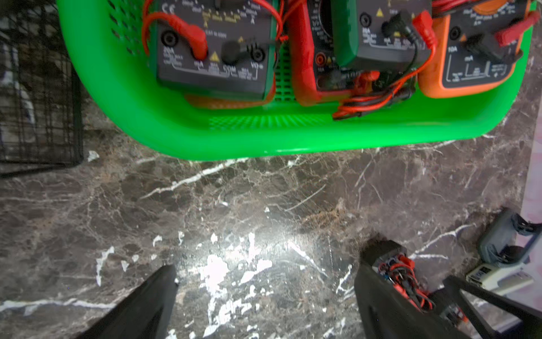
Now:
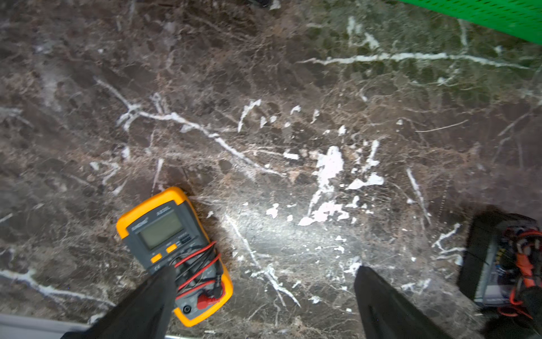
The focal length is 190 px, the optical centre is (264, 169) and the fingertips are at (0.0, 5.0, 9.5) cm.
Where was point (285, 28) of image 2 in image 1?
[114, 172]
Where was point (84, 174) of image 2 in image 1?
out of view
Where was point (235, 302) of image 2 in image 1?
out of view
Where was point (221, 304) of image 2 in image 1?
out of view
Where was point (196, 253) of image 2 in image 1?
out of view
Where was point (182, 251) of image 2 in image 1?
out of view
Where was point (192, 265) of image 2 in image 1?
out of view
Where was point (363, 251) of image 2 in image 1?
[277, 326]
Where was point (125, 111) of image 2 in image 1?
out of view
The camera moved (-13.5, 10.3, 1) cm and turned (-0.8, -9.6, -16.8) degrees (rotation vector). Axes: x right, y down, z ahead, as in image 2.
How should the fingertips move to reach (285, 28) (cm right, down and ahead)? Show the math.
Same point in image 1: (114, 172)
Lens distortion: small
With the camera's turn undone = (114, 172) rotated by (0.8, 9.6, 16.8) degrees = (165, 135)
Disparity in x = 165 - 285 = -120 px
Pixels from centre = 165 - 264 = -99 px
Depth = (focal length * move right - pixels from centre * move ahead) / disparity = (190 * (-13.5) - (-99) * 1) / (-120) = (-2565 - (-99)) / (-120) = -2466 / (-120) = 20.6 cm
Right of the camera ~ 2.3 cm
Down from the camera ~ -14.4 cm
From the fingertips = (right, down, depth) - fingertips = (2.3, -14.4, 20.6) - (0.0, 5.0, 9.5) = (2.3, -19.4, 11.1) cm
Is that point where the fingertips would close? no
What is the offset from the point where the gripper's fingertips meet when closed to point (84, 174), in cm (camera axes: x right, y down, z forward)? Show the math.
Same point in image 1: out of view, so can't triangulate
Depth ~ 22.3 cm
Right of the camera = (x - centre x) * depth / focal length = (84 - 264) * 22.3 / 190 = -21.1 cm
Down from the camera = (y - centre y) * depth / focal length = (174 - 169) * 22.3 / 190 = 0.6 cm
From the fingertips = (right, down, depth) - fingertips = (-21.1, 0.6, 22.3) - (0.0, 5.0, 9.5) = (-21.1, -4.4, 12.8) cm
Is that point where the fingertips would close? no
